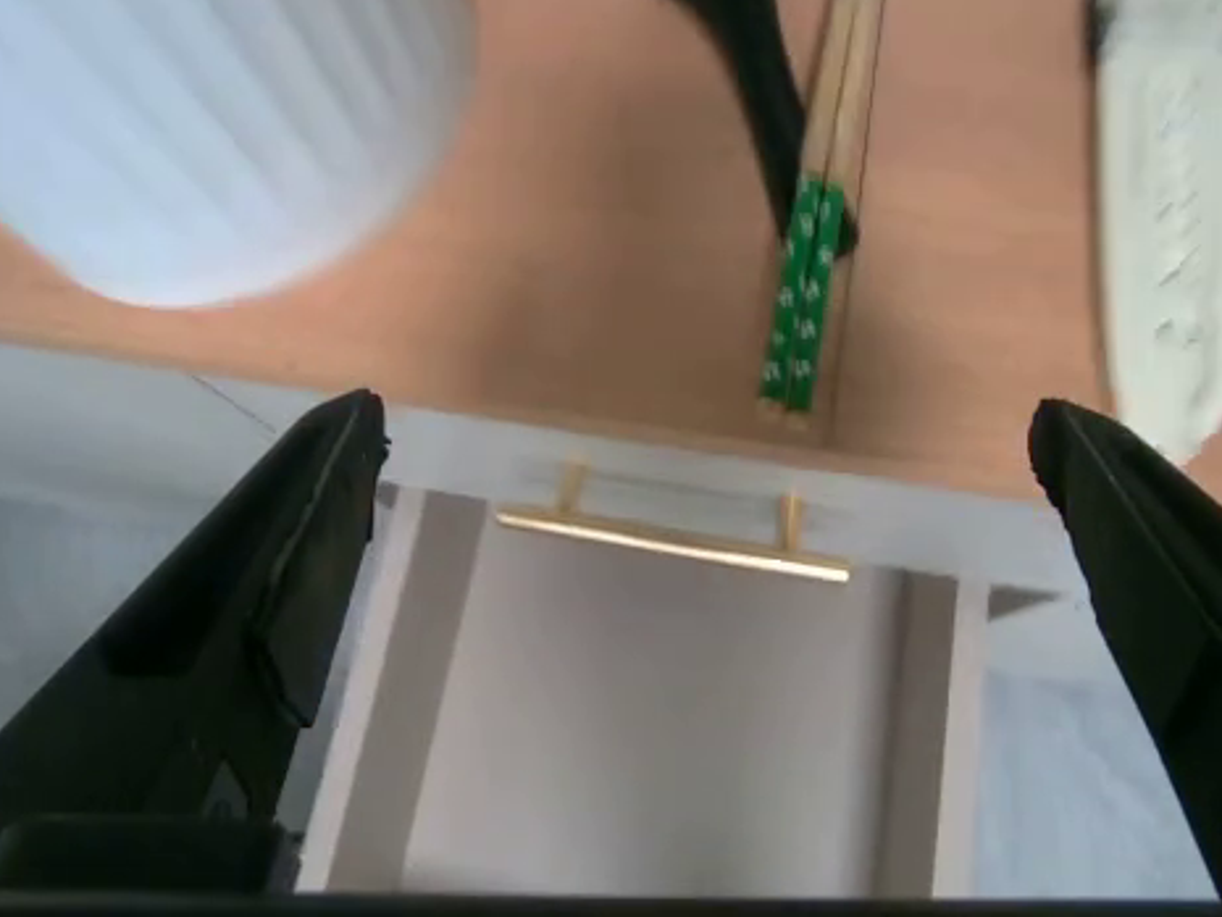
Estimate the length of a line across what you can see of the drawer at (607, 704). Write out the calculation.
Real size ≈ 34.7 cm
Edges: (346, 688), (975, 727)
Size in the image = √((975 − 346)² + (727 − 688)²) = 630 px
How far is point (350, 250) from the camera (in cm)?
24.4
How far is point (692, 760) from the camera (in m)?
0.592
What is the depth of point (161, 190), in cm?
20.0
